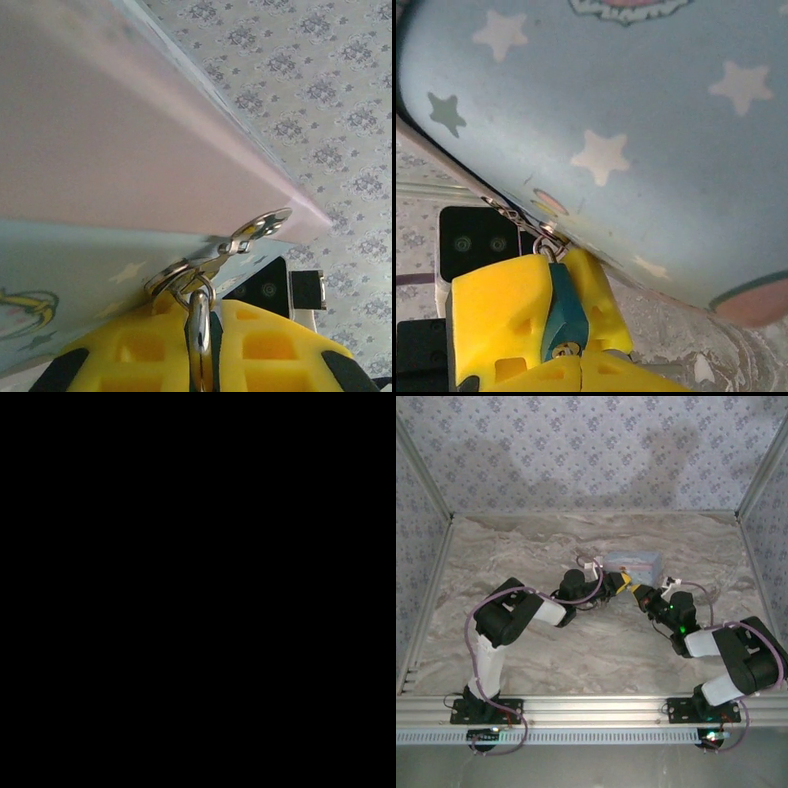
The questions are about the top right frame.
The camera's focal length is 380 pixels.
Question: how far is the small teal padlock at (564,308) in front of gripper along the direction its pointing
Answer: Looks like 12 mm.

